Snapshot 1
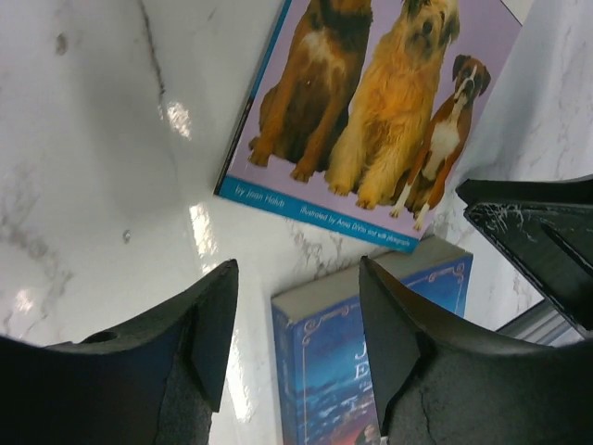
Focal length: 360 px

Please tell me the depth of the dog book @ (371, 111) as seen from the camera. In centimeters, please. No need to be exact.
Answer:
20
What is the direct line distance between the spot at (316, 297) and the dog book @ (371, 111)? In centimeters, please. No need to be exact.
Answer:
11
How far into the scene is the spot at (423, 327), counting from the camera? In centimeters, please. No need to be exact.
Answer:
8
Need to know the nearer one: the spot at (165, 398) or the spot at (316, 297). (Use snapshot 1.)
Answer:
spot at (165, 398)
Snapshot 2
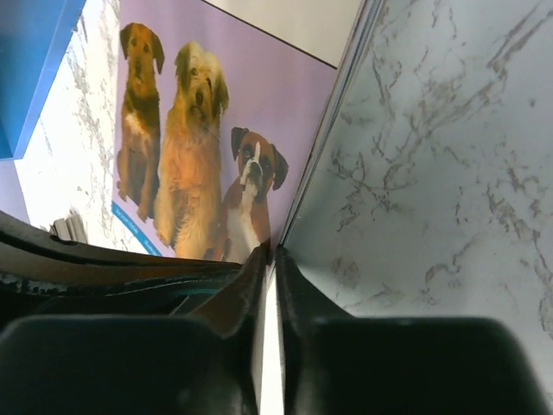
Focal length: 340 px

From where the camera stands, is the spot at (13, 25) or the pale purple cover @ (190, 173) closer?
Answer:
pale purple cover @ (190, 173)
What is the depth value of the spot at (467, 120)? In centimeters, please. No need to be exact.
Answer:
9
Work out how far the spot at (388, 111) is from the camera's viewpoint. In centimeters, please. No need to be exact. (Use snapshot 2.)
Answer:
10
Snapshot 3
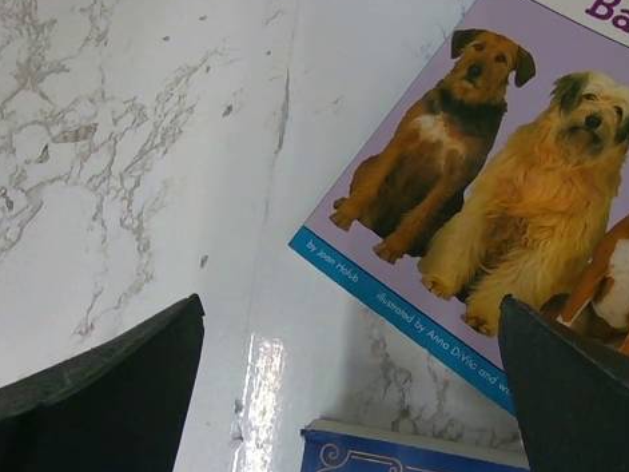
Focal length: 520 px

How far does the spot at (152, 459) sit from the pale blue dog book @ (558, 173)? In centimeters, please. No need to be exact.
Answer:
19
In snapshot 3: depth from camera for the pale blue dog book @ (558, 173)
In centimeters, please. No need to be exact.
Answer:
22
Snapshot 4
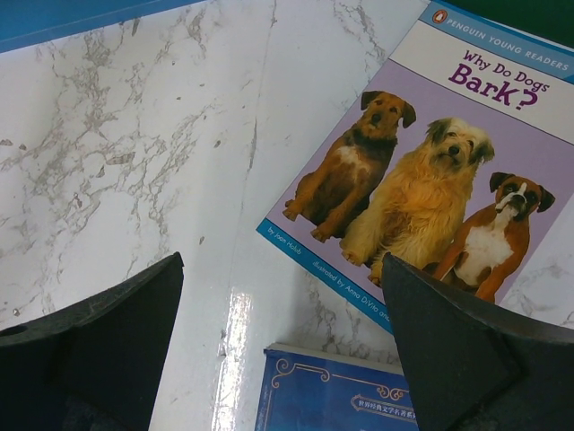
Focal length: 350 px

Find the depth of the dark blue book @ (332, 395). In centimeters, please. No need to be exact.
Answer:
20
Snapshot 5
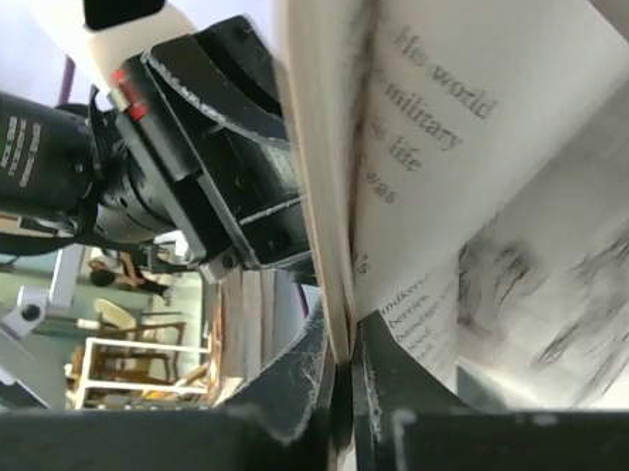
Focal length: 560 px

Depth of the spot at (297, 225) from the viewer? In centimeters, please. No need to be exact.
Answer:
23
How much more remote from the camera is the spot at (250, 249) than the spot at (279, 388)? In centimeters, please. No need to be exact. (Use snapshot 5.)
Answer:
15
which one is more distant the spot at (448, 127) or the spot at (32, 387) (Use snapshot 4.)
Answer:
spot at (448, 127)
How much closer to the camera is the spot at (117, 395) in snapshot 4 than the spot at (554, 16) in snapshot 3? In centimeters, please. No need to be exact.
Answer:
15
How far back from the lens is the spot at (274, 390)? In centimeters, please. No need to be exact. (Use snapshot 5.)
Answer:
8
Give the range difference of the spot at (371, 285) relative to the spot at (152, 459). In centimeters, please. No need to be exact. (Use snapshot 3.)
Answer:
11
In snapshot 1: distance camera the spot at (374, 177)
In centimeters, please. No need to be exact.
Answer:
22
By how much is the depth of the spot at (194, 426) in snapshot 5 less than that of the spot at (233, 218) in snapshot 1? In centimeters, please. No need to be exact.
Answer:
15
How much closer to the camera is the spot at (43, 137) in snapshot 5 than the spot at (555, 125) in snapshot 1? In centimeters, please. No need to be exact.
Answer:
6
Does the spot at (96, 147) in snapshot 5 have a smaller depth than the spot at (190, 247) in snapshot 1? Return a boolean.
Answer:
false
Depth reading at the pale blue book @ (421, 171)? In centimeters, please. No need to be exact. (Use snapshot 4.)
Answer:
24
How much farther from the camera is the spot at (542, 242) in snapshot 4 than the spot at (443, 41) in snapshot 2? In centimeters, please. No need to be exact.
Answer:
13
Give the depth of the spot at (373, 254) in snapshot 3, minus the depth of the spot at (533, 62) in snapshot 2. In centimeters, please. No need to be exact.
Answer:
15
